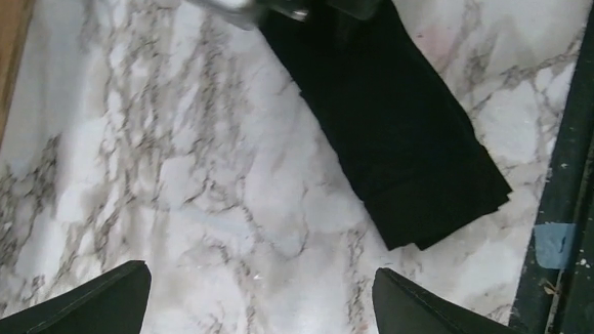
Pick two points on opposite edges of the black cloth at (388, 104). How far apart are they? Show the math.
Actual size: about 8.8 cm
Opposite edges: (329, 140), (438, 75)
Size in pixels = sqrt((438 - 329)^2 + (140 - 75)^2) = 127 px
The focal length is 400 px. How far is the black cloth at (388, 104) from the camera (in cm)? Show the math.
Distance from the camera = focal length * actual size / size in pixels = 400 * 8.8 / 127 = 27.7 cm
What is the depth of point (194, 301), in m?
0.308
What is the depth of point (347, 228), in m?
0.292
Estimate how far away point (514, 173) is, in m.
0.275
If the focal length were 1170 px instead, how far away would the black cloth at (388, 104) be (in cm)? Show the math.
Distance from the camera = focal length * actual size / size in pixels = 1170 * 8.8 / 127 = 81.1 cm
